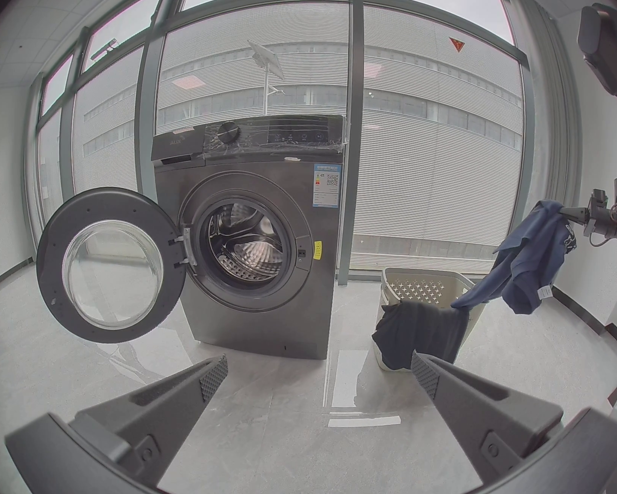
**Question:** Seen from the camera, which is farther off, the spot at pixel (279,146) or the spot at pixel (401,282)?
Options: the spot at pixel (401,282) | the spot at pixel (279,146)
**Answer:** the spot at pixel (401,282)

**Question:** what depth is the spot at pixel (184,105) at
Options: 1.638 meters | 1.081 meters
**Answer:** 1.081 meters

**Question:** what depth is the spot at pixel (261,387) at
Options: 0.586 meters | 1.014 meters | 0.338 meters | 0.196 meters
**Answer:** 0.586 meters

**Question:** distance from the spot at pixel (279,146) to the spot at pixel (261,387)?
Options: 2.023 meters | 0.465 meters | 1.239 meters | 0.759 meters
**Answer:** 0.759 meters

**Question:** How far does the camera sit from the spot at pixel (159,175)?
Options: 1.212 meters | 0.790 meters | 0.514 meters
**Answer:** 0.514 meters

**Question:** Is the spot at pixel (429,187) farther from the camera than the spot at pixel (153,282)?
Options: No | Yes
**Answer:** Yes

